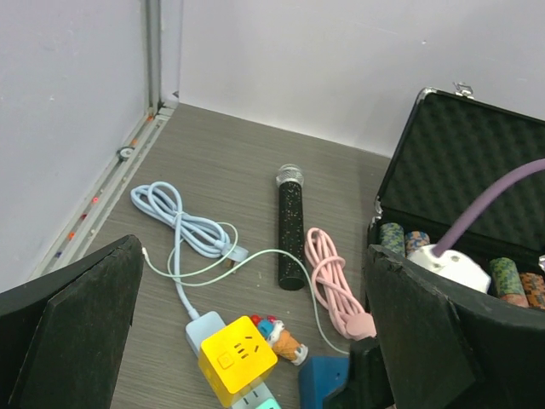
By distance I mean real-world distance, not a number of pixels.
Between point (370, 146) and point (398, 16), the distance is 26.5 cm.
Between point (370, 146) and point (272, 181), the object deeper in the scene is point (370, 146).
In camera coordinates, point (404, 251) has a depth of 58.4 cm.
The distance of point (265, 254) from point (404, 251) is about 22.0 cm.
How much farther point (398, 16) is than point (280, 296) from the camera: 11.4 cm.
